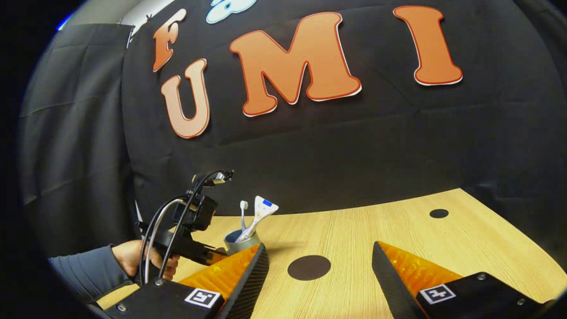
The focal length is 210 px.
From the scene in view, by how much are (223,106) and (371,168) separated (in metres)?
0.524

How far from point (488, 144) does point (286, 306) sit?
0.717m

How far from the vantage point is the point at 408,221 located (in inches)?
16.69

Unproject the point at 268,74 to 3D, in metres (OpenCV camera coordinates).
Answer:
(-0.053, -0.286, 0.567)

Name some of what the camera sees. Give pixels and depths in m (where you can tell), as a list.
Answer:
- cup (238, 239)
- grey sleeve (87, 275)
- coaster (309, 268): 0.359 m

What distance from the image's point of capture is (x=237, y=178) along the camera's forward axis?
725 mm

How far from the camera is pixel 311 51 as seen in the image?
50.0cm

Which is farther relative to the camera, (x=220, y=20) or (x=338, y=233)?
(x=220, y=20)

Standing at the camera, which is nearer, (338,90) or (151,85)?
(338,90)

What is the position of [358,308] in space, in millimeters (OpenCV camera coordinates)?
(101, 259, 216)

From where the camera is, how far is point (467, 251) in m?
0.227

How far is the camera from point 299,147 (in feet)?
1.996

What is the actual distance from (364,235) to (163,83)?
0.989 m

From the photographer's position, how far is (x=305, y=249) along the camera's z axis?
43.9 centimetres

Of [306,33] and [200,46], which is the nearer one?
[306,33]

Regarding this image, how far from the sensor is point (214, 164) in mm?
745

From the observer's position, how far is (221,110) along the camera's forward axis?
66.3 cm

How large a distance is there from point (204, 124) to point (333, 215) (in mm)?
568
